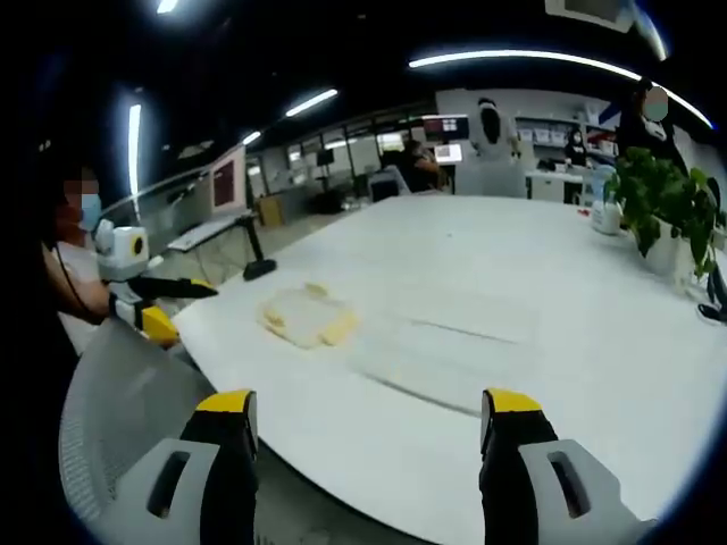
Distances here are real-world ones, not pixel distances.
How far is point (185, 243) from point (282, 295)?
449 millimetres

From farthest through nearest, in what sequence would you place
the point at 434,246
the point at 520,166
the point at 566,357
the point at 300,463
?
the point at 520,166 > the point at 434,246 > the point at 566,357 > the point at 300,463

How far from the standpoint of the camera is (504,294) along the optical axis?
0.339 meters

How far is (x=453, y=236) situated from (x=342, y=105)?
534.7cm

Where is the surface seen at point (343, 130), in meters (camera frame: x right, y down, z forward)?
(-0.522, -3.326, 4.542)

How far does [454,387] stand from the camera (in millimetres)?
221

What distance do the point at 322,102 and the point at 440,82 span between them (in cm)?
269.8

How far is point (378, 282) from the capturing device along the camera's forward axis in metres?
0.445

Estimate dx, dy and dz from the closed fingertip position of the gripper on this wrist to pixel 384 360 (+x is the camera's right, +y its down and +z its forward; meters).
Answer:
(0.009, 0.039, 0.147)

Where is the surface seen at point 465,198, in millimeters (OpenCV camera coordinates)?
(472, -400, 1048)

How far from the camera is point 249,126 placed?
398.9 centimetres

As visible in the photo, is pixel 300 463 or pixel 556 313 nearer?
pixel 300 463

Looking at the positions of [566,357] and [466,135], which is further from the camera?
[466,135]

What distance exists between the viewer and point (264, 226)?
4852 millimetres

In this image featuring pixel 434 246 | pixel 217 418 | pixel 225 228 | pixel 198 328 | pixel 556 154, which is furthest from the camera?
pixel 556 154

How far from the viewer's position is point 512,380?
0.207 metres

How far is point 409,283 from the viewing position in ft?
1.389

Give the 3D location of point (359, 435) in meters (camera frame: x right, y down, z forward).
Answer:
(-0.007, 0.144, 0.192)

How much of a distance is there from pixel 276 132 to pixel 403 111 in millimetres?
2866

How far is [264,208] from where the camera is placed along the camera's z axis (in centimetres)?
464.8

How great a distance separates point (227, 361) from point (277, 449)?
0.179 meters

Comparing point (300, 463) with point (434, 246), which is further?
point (434, 246)

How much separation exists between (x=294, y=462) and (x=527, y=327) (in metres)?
0.316

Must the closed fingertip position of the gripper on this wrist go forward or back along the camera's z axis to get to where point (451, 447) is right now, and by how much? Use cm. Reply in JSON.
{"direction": "forward", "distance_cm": 3.5}

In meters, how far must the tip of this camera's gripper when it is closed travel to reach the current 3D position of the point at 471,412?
0.129

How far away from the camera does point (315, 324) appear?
35.6cm

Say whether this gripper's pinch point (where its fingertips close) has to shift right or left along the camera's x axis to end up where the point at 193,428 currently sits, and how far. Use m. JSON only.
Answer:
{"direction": "left", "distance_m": 0.077}
